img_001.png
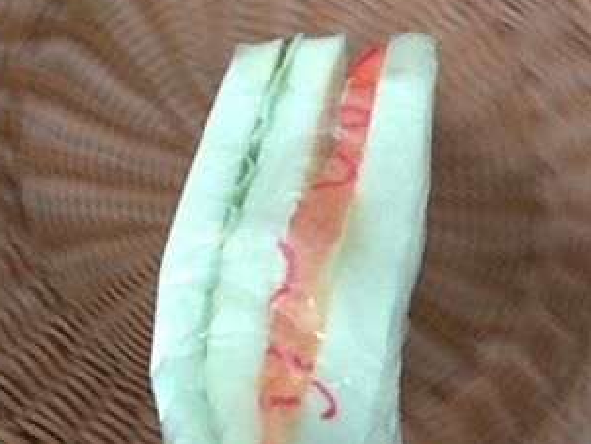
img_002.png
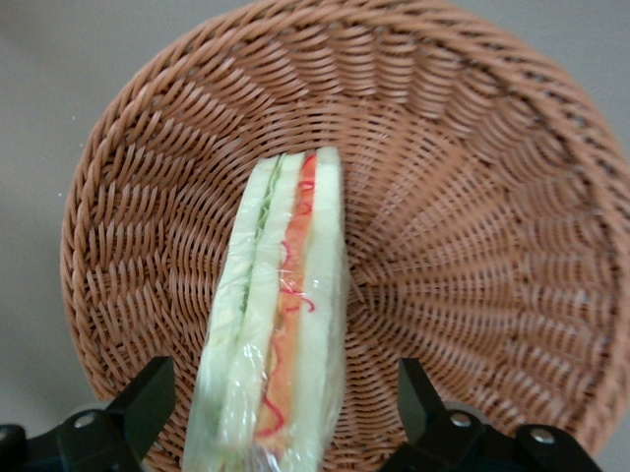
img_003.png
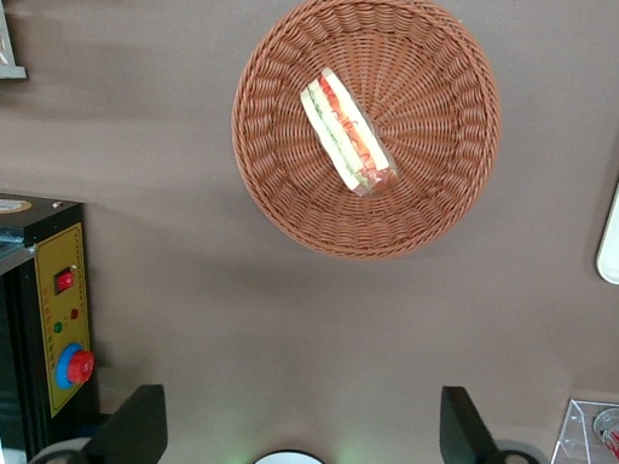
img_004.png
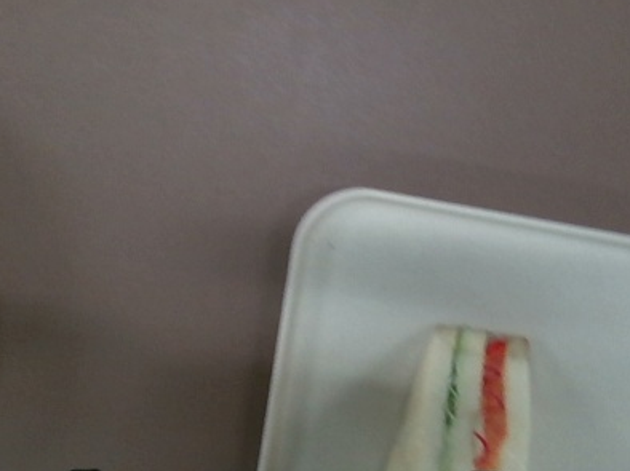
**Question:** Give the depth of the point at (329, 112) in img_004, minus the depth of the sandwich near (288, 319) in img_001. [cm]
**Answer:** 16.3 cm

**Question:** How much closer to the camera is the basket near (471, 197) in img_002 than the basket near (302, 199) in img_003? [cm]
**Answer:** 37.4 cm

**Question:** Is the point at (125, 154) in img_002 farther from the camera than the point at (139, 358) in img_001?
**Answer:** No

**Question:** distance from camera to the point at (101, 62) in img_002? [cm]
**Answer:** 23.9 cm

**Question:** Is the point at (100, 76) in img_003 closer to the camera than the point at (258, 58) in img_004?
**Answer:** No

